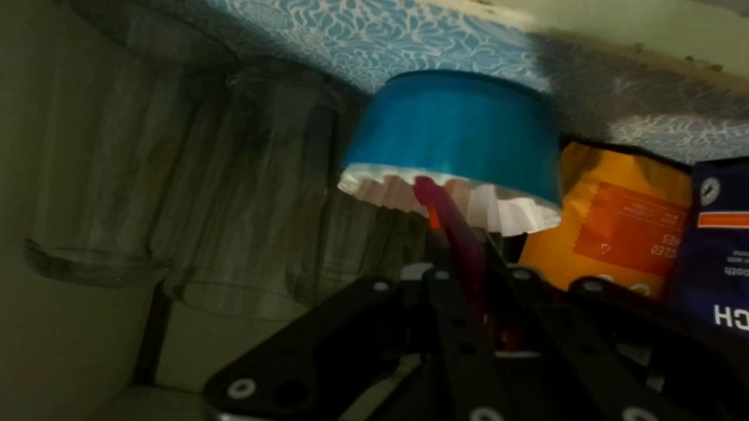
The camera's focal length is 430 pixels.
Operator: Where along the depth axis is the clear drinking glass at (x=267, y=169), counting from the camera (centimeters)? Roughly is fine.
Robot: Approximately 25cm
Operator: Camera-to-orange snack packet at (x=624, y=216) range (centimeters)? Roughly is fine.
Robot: Approximately 25cm
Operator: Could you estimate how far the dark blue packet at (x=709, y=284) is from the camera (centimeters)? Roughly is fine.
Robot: Approximately 22cm
